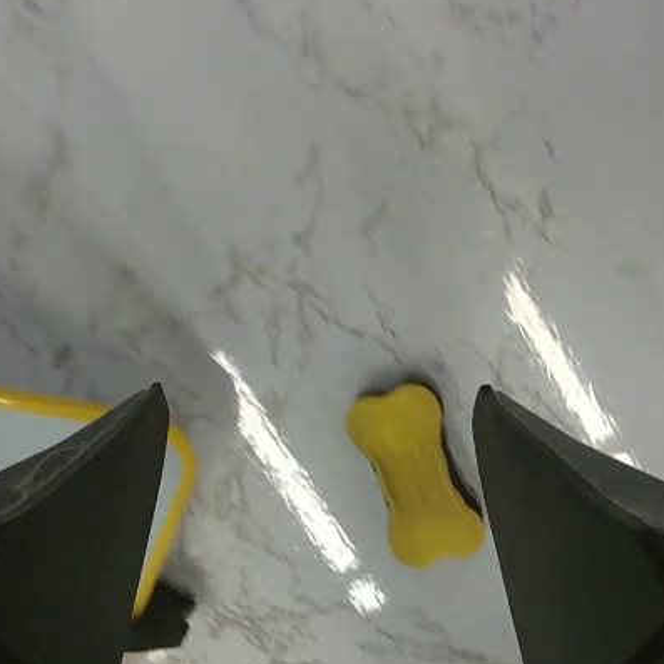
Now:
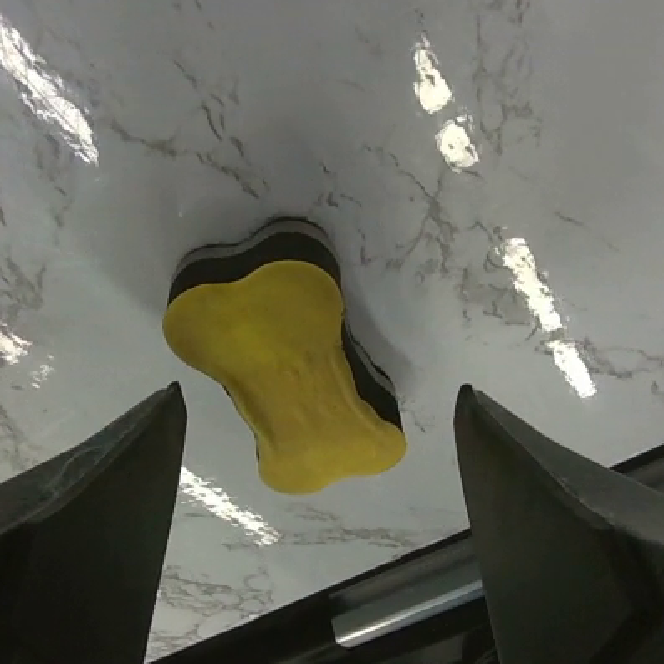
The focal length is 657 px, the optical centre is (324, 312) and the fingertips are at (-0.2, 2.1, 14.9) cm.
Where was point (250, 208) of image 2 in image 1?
[397, 369]
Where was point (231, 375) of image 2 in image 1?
[378, 458]
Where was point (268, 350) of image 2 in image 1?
[399, 442]
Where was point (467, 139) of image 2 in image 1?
[513, 339]
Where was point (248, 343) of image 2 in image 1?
[389, 437]
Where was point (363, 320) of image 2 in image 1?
[458, 442]
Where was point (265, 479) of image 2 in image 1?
[391, 547]
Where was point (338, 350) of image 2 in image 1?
[439, 446]
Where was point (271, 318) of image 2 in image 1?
[402, 420]
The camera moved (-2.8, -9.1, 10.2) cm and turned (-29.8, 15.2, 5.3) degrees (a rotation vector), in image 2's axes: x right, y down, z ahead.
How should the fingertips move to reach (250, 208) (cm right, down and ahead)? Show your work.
In image 1: (397, 369)
Lens distortion: small
With the camera's turn undone = (397, 369) rotated by (29.8, -15.2, -5.3) degrees = (204, 6)
Shift in y = 6 - 208 = -202 px
Pixels from centre = 6 - 312 = -306 px
Depth = (focal length * move down - pixels from centre * move ahead) / shift = (657 * (-9.1) - (-306) * 10.2) / (-202) = (-5978.7 - (-3121.2)) / (-202) = -2857.5 / (-202) = 14.1 cm
Right of the camera = (x - centre x) * depth / focal length = (250 - 324) * 14.1 / 657 = -1.6 cm
Down from the camera = (y - centre y) * depth / focal length = (208 - 312) * 14.1 / 657 = -2.2 cm
From the fingertips = (right, down, depth) - fingertips = (-1.6, -2.2, 14.1) - (-0.2, 2.1, 14.9) = (-1.4, -4.3, -0.8) cm
Would the fingertips close on that exact spot? no
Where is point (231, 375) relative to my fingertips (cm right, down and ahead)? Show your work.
In image 1: (378, 458)
Lens distortion: small
With the camera's turn undone = (378, 458) rotated by (29.8, -15.2, -5.3) degrees = (195, 108)
Shift in y = 108 - 375 = -267 px
Pixels from centre = 108 - 312 = -204 px
Depth = (focal length * move down - pixels from centre * move ahead) / shift = (657 * (-9.1) - (-204) * 10.2) / (-267) = (-5978.7 - (-2080.8)) / (-267) = -3897.9 / (-267) = 14.6 cm
Right of the camera = (x - centre x) * depth / focal length = (231 - 324) * 14.6 / 657 = -2.1 cm
Down from the camera = (y - centre y) * depth / focal length = (375 - 312) * 14.6 / 657 = 1.4 cm
From the fingertips = (right, down, depth) - fingertips = (-2.1, 1.4, 14.6) - (-0.2, 2.1, 14.9) = (-1.9, -0.7, -0.3) cm
Would the fingertips close on that exact spot? yes
